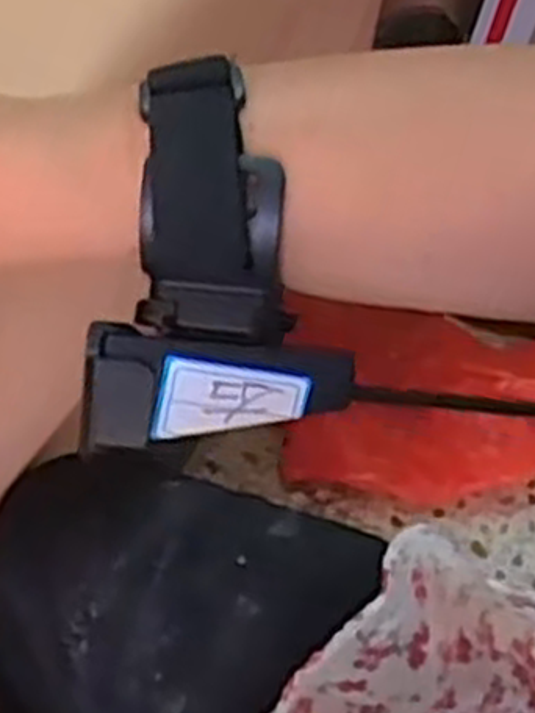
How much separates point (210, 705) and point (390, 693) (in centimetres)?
8.1

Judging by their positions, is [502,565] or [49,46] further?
[502,565]

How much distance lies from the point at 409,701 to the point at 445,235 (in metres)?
0.218

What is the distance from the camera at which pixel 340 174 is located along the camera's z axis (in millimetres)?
289

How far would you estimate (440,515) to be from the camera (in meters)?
1.184

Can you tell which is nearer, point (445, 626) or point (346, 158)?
point (346, 158)

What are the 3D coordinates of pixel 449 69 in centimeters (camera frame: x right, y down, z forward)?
(4.6, -7.3, 29.2)

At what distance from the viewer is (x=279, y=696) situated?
48.3cm

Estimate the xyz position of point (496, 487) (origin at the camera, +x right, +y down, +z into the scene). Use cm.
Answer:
(22.2, 12.4, 117.4)

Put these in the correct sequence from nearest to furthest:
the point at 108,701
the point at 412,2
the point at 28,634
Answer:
the point at 108,701, the point at 28,634, the point at 412,2

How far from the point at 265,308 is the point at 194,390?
0.095 ft

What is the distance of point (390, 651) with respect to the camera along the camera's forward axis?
472 mm

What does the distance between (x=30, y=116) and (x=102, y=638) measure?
307 millimetres

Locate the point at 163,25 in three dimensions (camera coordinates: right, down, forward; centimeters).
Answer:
(-6.0, -19.2, 65.5)

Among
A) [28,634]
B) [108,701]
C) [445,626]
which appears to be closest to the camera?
[445,626]

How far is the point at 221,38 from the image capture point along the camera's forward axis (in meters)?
0.669

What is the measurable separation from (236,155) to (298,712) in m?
0.261

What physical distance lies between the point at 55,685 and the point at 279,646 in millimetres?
120

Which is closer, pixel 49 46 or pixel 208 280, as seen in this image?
pixel 208 280

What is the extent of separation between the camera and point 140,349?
31.0 cm

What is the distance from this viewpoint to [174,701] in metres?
0.501

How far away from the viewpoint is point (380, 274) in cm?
30.5

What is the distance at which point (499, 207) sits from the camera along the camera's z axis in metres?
0.287
